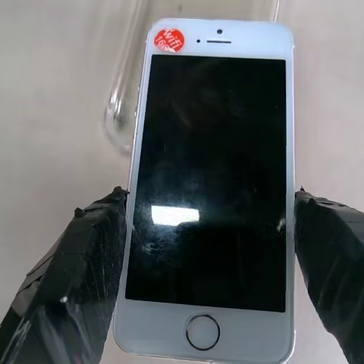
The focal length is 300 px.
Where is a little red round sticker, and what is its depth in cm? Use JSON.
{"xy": [169, 39], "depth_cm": 10.6}
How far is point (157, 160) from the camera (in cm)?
9.8
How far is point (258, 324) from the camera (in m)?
0.085
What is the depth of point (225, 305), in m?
0.086
